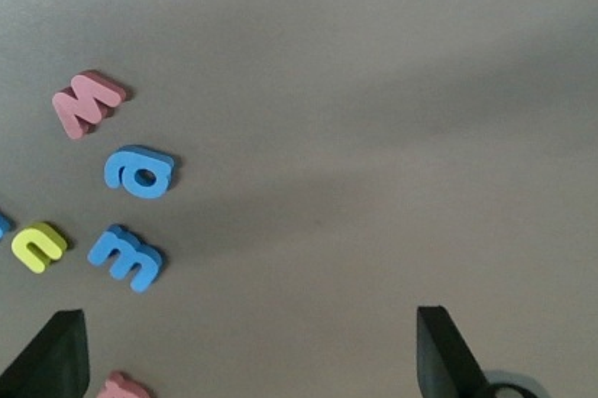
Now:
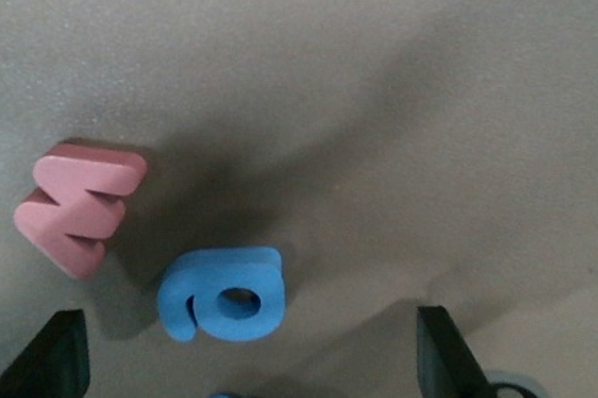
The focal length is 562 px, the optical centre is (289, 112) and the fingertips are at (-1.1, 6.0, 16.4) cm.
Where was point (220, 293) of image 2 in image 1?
[138, 170]
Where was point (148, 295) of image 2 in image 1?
[102, 159]
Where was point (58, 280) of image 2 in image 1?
[62, 135]
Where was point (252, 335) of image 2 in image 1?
[146, 196]
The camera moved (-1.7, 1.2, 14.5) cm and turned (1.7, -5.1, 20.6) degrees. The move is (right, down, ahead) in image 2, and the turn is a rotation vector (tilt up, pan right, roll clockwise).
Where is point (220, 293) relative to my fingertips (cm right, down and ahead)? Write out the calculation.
Match in image 1: (138, 170)
Lens distortion: small
Without the rotation = (138, 170) rotated by (-1.7, 5.1, -20.6) degrees = (221, 225)
Parallax in y = 225 − 293 = -68 px
Pixels from centre = 225 − 112 = 113 px
Depth = (focal length × move down − pixels from centre × move ahead) ÷ parallax = (562 × 1.2 − 113 × 14.5) ÷ (-68) = (674.4 − 1638.5) ÷ (-68) = -964.1 ÷ (-68) = 14.2 cm
Right of the camera = (x − centre x) × depth ÷ focal length = (220 − 289) × 14.2 ÷ 562 = -1.7 cm
Down from the camera = (y − centre y) × depth ÷ focal length = (293 − 112) × 14.2 ÷ 562 = 4.6 cm
Offset = (right, down, depth) − fingertips = (-1.7, 4.6, 14.2) − (-1.1, 6.0, 16.4) = (-0.6, -1.4, -2.2) cm
Would the fingertips close on that exact spot? maybe
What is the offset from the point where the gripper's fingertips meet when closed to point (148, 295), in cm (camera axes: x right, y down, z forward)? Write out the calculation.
Match in image 1: (102, 159)
Lens distortion: small
Without the rotation = (102, 159) rotated by (-1.7, 5.1, -20.6) degrees = (185, 227)
Parallax in y = 227 − 295 = -68 px
Pixels from centre = 227 − 112 = 115 px
Depth = (focal length × move down − pixels from centre × move ahead) ÷ parallax = (562 × 1.2 − 115 × 14.5) ÷ (-68) = (674.4 − 1667.5) ÷ (-68) = -993.1 ÷ (-68) = 14.6 cm
Right of the camera = (x − centre x) × depth ÷ focal length = (148 − 289) × 14.6 ÷ 562 = -3.7 cm
Down from the camera = (y − centre y) × depth ÷ focal length = (295 − 112) × 14.6 ÷ 562 = 4.8 cm
Offset = (right, down, depth) − fingertips = (-3.7, 4.8, 14.6) − (-1.1, 6.0, 16.4) = (-2.6, -1.2, -1.8) cm
Would the fingertips close on that exact spot? maybe
